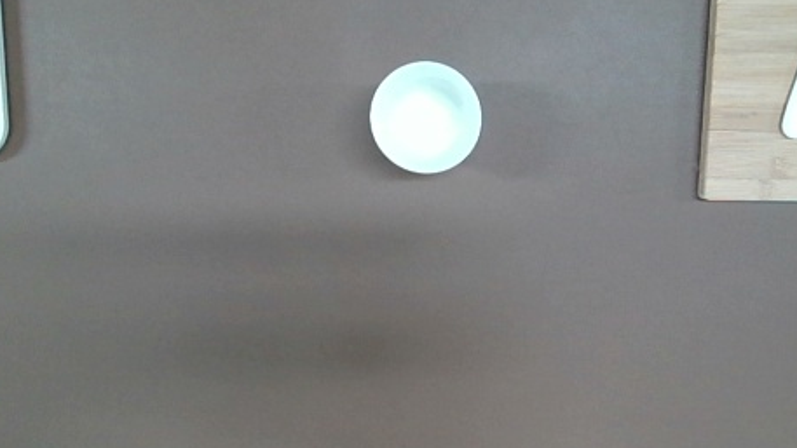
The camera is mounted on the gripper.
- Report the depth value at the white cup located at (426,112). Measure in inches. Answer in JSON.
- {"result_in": 18.7}
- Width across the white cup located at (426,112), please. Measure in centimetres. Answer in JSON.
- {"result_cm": 7.6}
